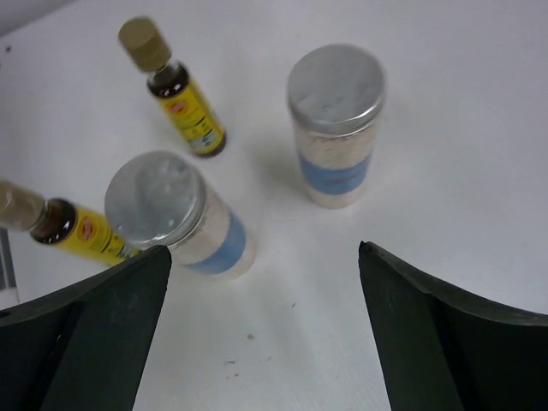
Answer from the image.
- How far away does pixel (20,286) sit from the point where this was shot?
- 34.7 centimetres
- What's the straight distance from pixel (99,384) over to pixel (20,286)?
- 33.7 centimetres
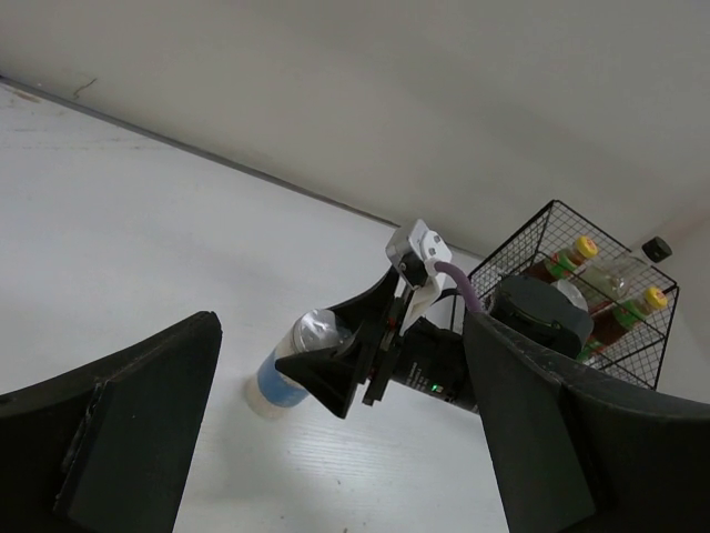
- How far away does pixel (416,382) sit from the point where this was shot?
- 34.3 centimetres
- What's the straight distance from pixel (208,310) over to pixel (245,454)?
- 17.0 centimetres
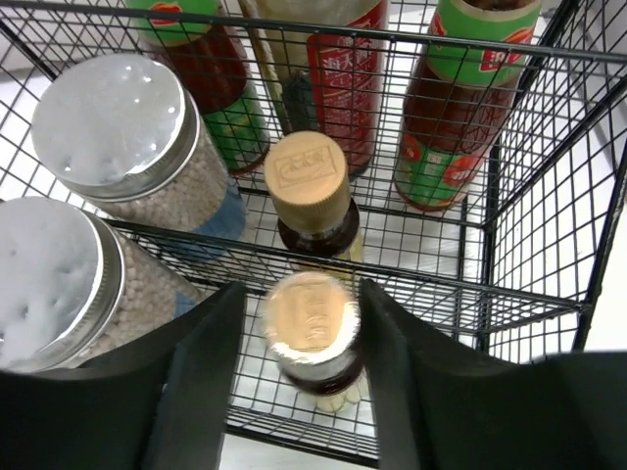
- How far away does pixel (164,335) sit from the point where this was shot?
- 9.1 centimetres
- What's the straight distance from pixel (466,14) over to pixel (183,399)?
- 14.7 centimetres
